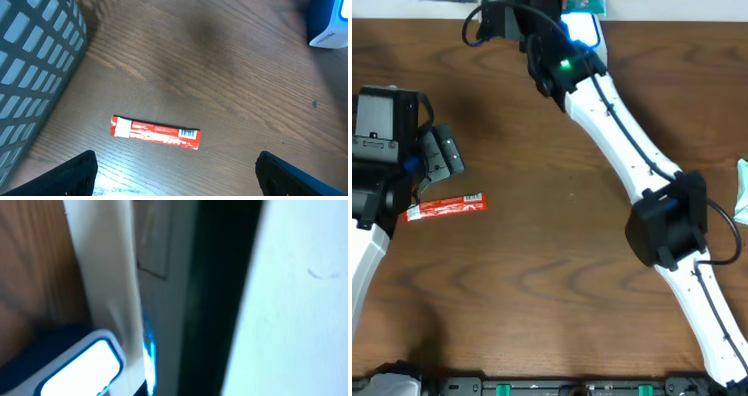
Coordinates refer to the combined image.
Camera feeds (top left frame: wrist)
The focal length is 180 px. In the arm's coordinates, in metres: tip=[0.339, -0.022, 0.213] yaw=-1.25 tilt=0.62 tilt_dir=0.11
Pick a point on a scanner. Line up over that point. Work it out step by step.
Scanner: at (329, 22)
Spot straight below the gripper: (156, 136)
Gap right in the image ≈ 0.308 m
Gap up in the image ≈ 0.208 m
Image right, in the arm's axes = (cos(yaw), sin(yaw)) = (cos(-1.25), sin(-1.25)) = (0.315, -0.949)
Image up, in the arm's axes = (-sin(yaw), cos(yaw)) = (0.949, 0.315)
Move = gap right · image right + gap up · image up = 0.308 · (0.315, -0.949) + 0.208 · (0.949, 0.315) = (0.294, -0.227) m
New position = tip + move = (0.339, -0.022) + (0.294, -0.227) = (0.633, -0.249) m
Length of the move = √(0.294² + (-0.227)²) = 0.371 m
Lined up before the move (within 0.02 m)? 0.371 ≥ 0.02, so no
